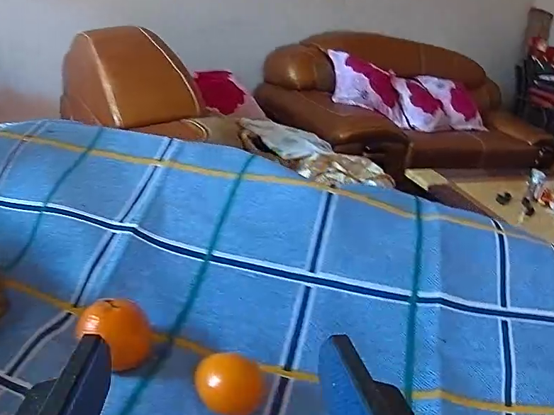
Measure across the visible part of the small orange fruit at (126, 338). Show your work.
True size ~ 4.6 cm
Endpoints: (90, 305), (147, 357)
Size in pixels = sqrt((147 - 90)**2 + (357 - 305)**2) = 77 px
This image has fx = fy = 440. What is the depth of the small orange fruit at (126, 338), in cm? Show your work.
Depth = focal length * true size / size in pixels = 440 * 4.6 / 77 = 26.3 cm
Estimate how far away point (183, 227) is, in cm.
34.4
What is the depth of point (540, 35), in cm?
297.0
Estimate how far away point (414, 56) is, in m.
2.590
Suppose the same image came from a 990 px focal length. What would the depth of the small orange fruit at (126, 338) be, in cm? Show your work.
Depth = focal length * true size / size in pixels = 990 * 4.6 / 77 = 59.1 cm
